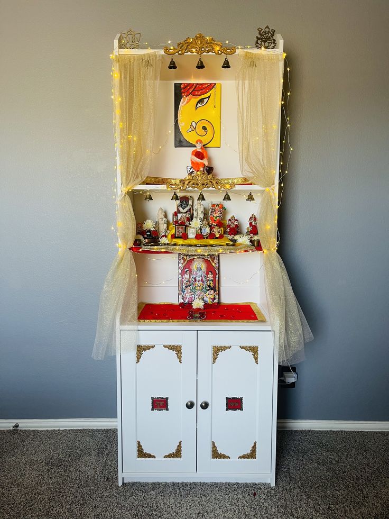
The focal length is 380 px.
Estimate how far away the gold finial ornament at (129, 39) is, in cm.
223.4
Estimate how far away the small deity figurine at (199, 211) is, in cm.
235.5
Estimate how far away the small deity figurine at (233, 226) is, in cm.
237.7
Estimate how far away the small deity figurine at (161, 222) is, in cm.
237.5
